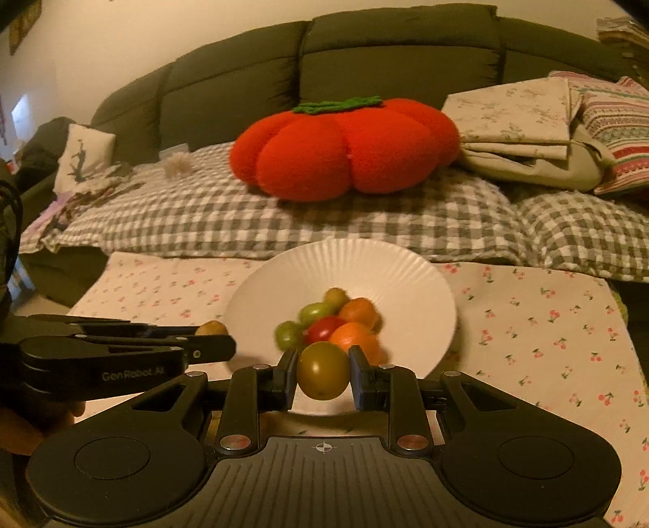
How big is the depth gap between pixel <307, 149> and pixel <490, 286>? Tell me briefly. Estimated 4.8 centimetres.
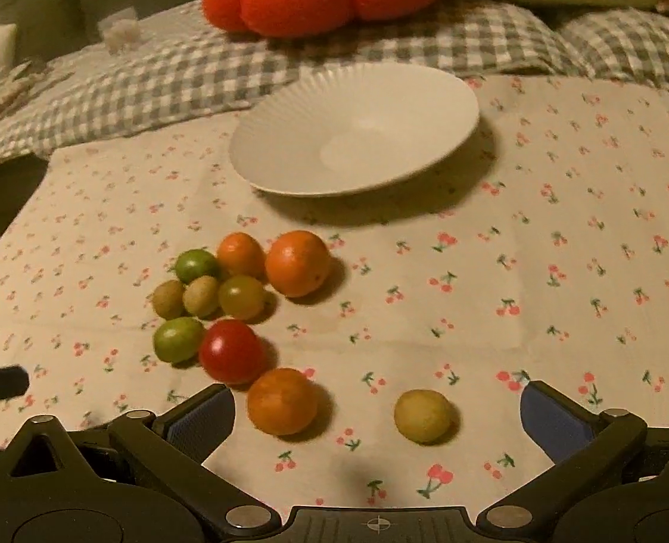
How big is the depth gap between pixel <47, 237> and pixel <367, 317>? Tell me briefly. Estimated 16.7 centimetres.
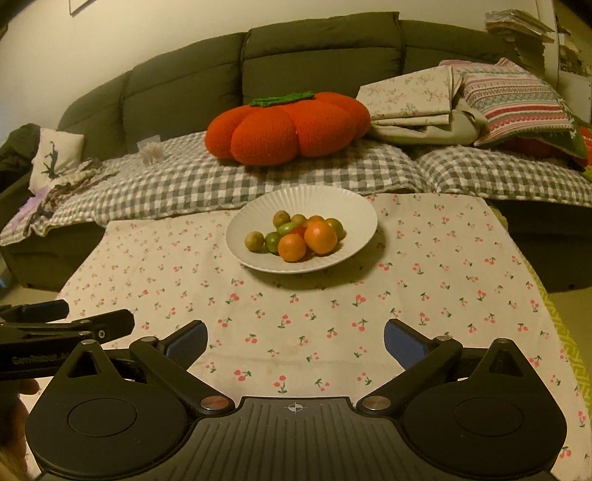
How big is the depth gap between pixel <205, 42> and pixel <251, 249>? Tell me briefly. Estimated 48.9 centimetres.
